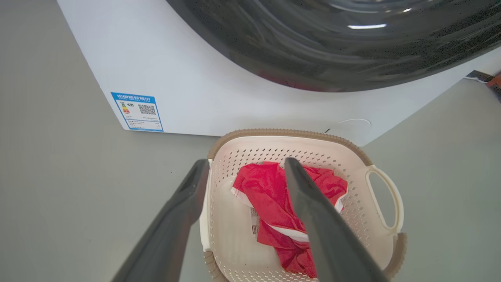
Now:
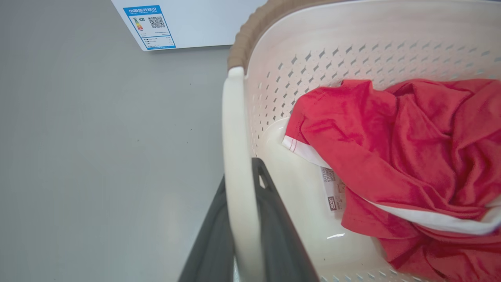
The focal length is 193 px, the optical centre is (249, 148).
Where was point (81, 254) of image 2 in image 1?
[84, 261]
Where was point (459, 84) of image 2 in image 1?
[319, 170]
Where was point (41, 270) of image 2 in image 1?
[50, 271]
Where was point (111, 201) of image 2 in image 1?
[112, 226]
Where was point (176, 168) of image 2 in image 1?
[160, 207]
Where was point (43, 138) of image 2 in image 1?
[70, 180]
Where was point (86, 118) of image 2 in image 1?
[105, 170]
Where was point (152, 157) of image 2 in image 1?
[145, 199]
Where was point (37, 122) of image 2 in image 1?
[67, 168]
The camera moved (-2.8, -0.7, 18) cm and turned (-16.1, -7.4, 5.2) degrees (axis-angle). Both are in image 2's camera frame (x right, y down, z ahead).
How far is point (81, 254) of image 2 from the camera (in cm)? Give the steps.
Same point in image 1: (84, 261)
Lens distortion: too large to triangulate
Depth by eye ≈ 21.6 cm
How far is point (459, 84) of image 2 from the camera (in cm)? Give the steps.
Same point in image 1: (319, 170)
Lens distortion: too large to triangulate
Depth by eye ≈ 19.5 cm
